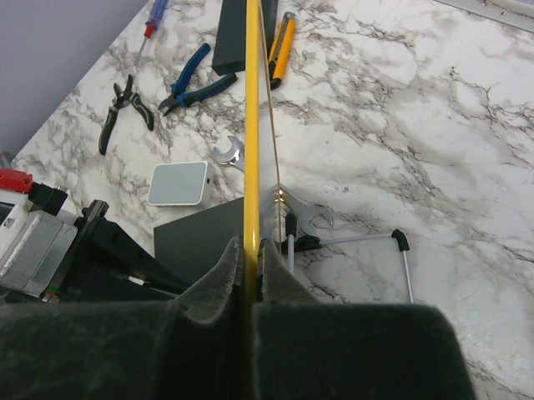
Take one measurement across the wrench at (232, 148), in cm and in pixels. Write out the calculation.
True span: about 4.6 cm
Edges: (227, 164), (236, 137)
Span in pixels = sqrt((236 - 227)^2 + (164 - 137)^2) = 28 px
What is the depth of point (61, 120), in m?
0.71
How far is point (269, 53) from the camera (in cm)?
51.8
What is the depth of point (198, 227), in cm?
45.5
